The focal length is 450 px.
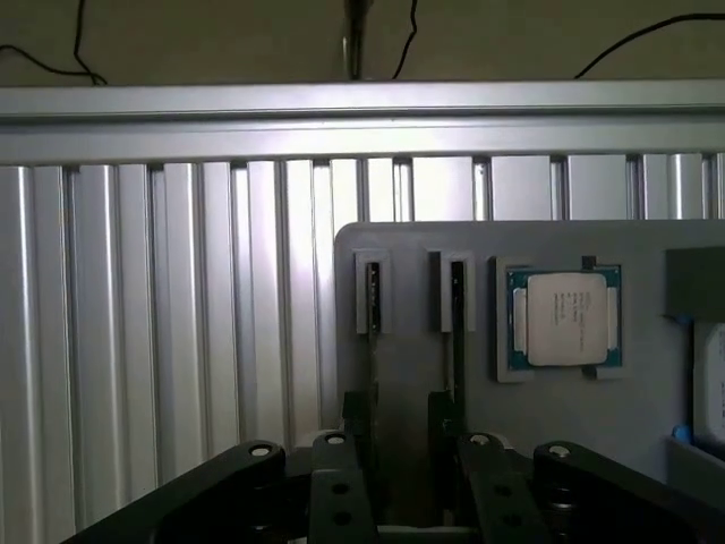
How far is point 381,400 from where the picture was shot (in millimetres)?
213

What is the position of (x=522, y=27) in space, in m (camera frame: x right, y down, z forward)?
(0.377, -0.584, 1.034)

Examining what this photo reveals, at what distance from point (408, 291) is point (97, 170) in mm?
162

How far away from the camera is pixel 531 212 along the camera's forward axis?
223 millimetres

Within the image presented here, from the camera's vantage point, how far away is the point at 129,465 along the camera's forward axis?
0.713 ft

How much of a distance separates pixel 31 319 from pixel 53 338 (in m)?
0.01

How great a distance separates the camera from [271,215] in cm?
22.0

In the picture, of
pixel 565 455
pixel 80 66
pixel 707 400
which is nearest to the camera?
pixel 565 455

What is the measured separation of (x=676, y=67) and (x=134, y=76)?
49.87 inches

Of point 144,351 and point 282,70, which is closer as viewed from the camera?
point 144,351

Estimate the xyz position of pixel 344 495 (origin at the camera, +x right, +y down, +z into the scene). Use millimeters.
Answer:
(-3, 41, 83)

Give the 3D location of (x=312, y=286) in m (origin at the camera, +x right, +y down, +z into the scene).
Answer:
(-0.024, 0.004, 0.221)

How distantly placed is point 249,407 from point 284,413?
18 mm

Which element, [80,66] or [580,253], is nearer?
[580,253]

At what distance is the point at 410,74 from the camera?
1.03 m

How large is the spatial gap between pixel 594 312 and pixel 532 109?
10.5cm

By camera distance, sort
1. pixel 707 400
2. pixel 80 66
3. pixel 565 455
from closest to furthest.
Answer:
pixel 565 455 → pixel 707 400 → pixel 80 66

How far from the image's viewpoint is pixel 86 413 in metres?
0.22

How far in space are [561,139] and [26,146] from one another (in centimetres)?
26.4

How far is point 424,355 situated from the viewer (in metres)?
0.21

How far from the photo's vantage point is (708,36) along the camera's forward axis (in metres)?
1.05

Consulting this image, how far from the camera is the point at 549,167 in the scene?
0.22m

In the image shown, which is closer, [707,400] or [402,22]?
[707,400]
